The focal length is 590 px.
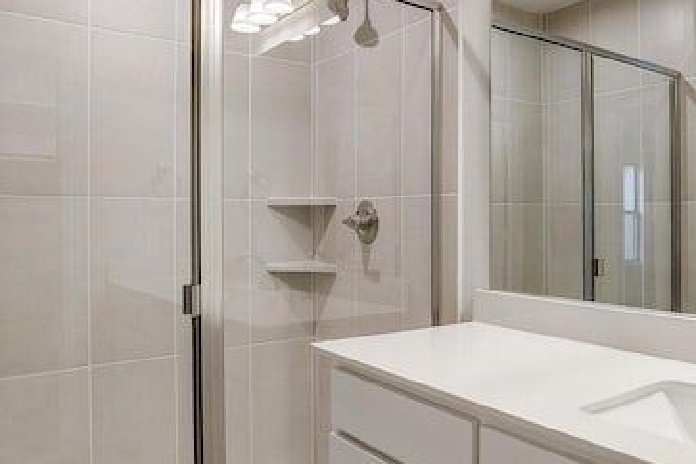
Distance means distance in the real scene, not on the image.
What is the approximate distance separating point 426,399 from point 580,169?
81 cm

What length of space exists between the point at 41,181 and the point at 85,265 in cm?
26

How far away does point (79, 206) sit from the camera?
5.81ft

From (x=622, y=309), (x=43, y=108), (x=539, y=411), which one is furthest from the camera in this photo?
(x=43, y=108)

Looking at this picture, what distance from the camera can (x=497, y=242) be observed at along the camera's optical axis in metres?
1.74

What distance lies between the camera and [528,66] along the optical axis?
1.65 m

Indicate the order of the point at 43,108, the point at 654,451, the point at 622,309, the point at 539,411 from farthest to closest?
the point at 43,108 > the point at 622,309 > the point at 539,411 > the point at 654,451

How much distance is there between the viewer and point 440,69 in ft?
6.19

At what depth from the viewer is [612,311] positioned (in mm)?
1349

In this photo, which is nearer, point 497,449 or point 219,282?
point 497,449

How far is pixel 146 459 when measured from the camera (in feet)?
6.08

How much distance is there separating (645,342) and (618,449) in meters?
0.62

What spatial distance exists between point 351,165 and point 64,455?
4.01 ft

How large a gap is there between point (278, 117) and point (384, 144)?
0.36 m

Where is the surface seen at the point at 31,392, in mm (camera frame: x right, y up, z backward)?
(-906, -465, -1827)

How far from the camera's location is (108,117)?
1772 millimetres

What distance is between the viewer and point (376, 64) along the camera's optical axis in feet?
6.20

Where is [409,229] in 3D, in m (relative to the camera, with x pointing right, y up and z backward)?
(0.20, 0.01, -1.90)

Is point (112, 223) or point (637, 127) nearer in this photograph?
point (637, 127)

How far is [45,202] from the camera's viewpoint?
1767mm

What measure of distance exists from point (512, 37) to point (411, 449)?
1179 millimetres

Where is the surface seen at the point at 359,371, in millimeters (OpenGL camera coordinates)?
(29, -298, -1272)

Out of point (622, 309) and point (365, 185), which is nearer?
point (622, 309)
